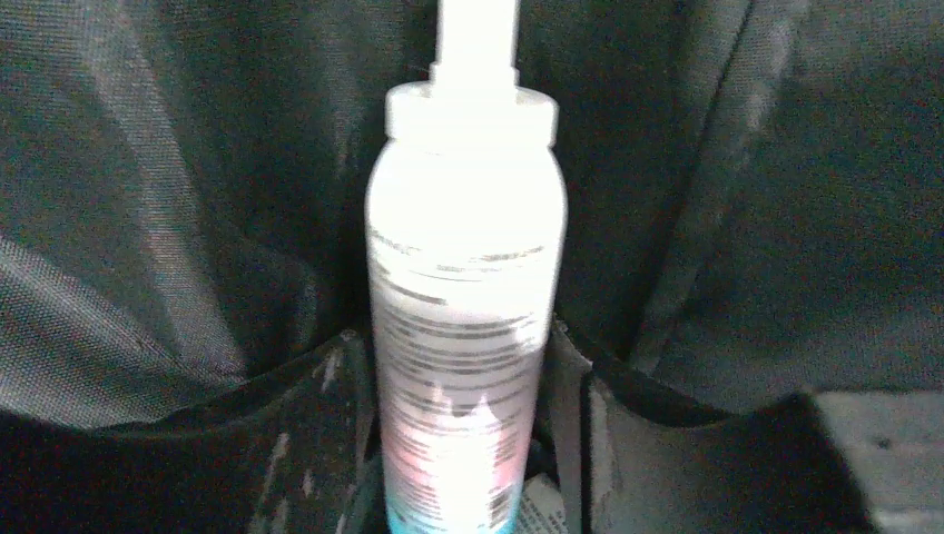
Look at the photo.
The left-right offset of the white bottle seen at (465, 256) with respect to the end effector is 0.3 cm right.
